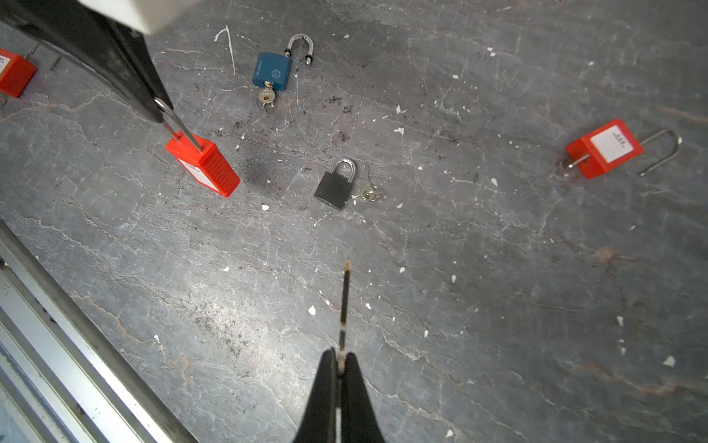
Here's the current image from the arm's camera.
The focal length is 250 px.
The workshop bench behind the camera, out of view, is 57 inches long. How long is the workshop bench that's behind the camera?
The workshop bench is 57 inches long.

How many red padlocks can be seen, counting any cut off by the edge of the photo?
Three

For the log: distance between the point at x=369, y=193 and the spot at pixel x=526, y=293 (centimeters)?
17.7 cm

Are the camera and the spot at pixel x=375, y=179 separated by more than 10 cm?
yes

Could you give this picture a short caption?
A robot gripper works above a grey surface scattered with colourful padlocks and small pale flecks.

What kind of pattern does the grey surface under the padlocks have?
It has a marbled look, with thin, pale, branching veins running across the grey.

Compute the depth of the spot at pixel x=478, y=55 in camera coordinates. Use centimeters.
29.0 cm

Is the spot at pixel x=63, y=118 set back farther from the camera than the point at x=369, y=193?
yes

